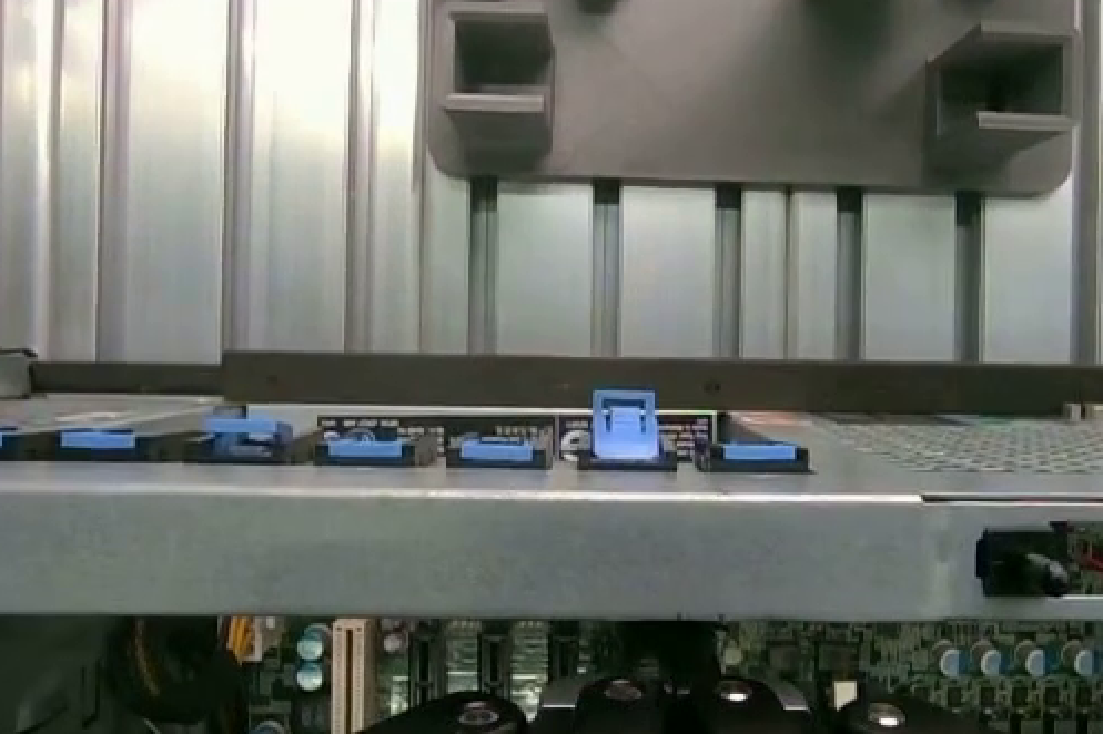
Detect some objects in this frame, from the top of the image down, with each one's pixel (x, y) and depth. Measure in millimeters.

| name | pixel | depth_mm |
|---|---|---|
| blue plastic latch | [624, 422] | 149 |
| blue plastic latch | [245, 429] | 135 |
| blue plastic latch | [72, 440] | 133 |
| blue plastic latch | [338, 449] | 133 |
| blue plastic latch | [493, 451] | 134 |
| blue plastic latch | [755, 453] | 136 |
| black connector | [1024, 562] | 114 |

